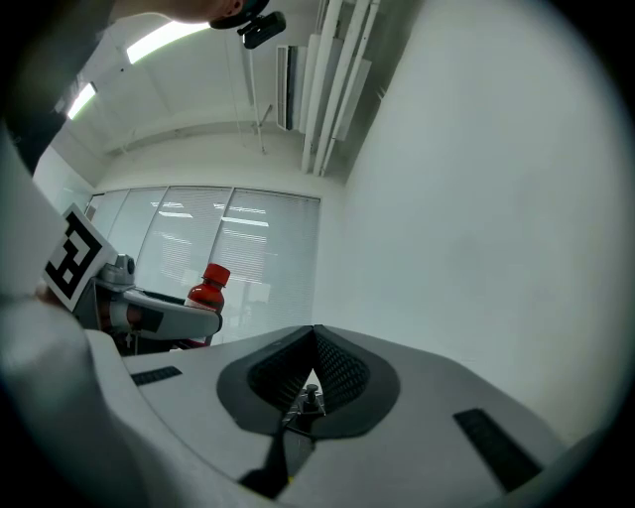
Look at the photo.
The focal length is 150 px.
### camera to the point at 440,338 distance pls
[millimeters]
350 millimeters

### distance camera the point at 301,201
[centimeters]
170.9 centimeters

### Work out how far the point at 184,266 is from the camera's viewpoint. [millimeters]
1268 millimeters

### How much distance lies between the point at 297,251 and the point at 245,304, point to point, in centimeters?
71.2 centimeters

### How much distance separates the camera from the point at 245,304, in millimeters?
1264 millimeters

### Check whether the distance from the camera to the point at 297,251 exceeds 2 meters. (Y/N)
N

